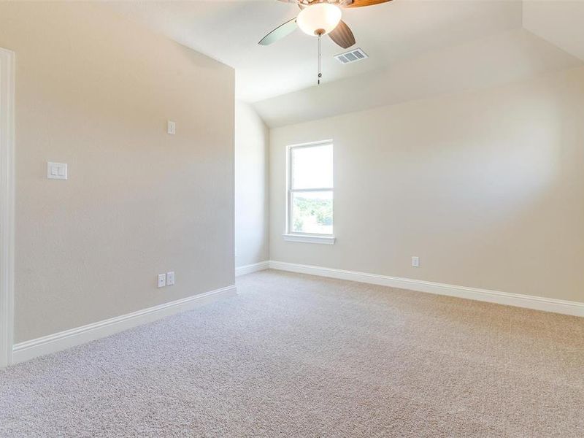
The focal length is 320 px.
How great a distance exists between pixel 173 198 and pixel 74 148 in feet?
3.10

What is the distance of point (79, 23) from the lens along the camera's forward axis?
2.41m

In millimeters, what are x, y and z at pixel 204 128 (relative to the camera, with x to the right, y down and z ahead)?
(-954, -971, 3393)

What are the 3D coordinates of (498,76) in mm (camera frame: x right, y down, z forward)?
(2232, -1549, 3565)

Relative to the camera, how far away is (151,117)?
9.52 ft

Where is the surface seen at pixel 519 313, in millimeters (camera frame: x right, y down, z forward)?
(2293, 958, 3330)

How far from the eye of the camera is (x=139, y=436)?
1446 millimetres

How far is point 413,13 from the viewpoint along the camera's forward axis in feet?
8.91

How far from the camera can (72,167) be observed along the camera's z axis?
2389 mm

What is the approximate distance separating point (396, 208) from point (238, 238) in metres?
2.37

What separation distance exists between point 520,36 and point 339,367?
3402 mm

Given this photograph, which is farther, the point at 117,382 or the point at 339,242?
the point at 339,242

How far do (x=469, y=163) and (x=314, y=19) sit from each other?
106 inches

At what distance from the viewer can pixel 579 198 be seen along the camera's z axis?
328cm

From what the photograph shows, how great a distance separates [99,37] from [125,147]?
34.6 inches

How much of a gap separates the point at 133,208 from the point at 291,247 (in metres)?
2.98

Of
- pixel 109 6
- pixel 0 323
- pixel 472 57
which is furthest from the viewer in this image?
pixel 472 57

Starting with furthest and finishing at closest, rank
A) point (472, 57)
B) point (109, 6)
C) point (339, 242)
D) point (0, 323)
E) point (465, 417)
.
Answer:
point (339, 242)
point (472, 57)
point (109, 6)
point (0, 323)
point (465, 417)

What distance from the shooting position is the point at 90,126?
249 cm

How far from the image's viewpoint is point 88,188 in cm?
248

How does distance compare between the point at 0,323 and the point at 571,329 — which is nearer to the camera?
the point at 0,323

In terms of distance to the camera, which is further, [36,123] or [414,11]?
[414,11]

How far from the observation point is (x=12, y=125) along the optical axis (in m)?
2.06
